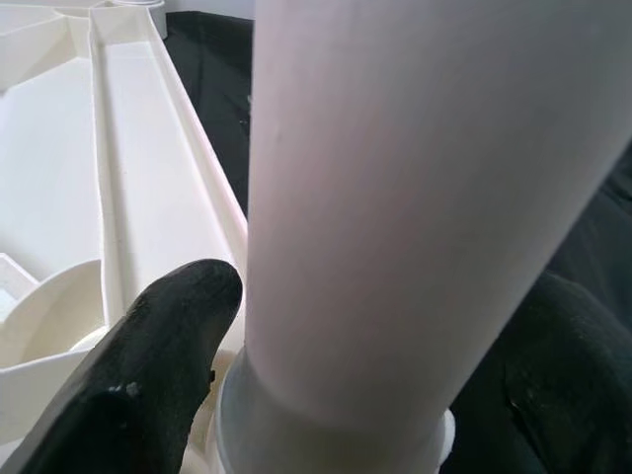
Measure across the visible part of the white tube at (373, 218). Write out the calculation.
Real size ≈ 4.7 cm
Endpoints: (250, 215), (570, 224)
Size in the image = √((570 − 250)² + (224 − 215)²) = 320 px
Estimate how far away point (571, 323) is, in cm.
6.7
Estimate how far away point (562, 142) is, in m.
0.046
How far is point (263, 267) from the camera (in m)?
0.064
